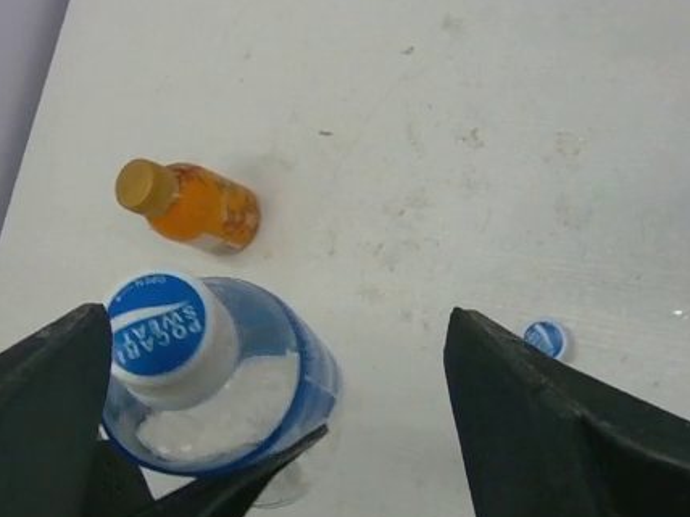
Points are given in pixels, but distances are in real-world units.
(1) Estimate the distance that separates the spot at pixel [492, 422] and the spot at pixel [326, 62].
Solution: 511mm
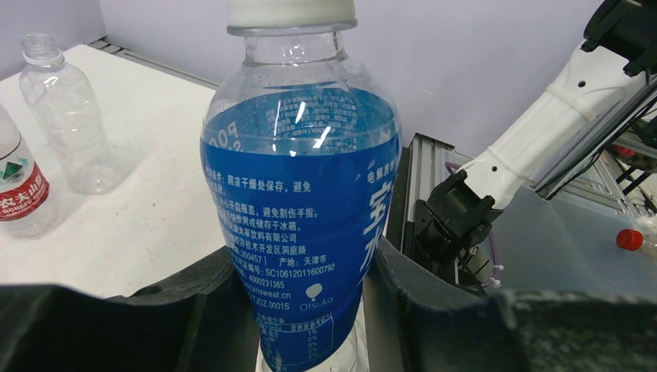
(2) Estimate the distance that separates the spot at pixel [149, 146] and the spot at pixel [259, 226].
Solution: 546mm
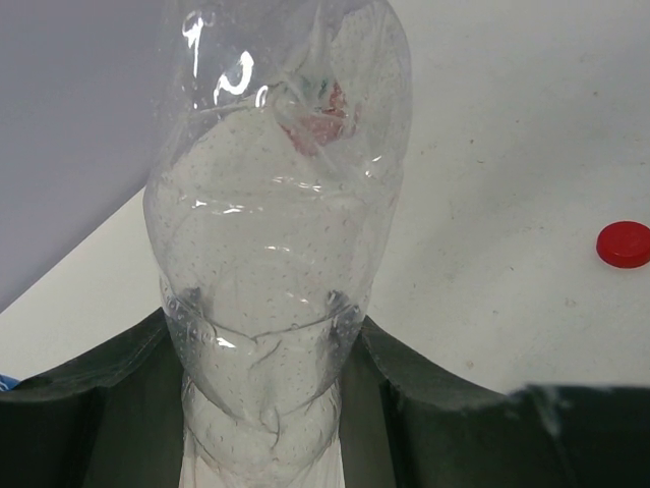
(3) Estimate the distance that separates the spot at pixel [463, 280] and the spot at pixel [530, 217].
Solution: 74mm
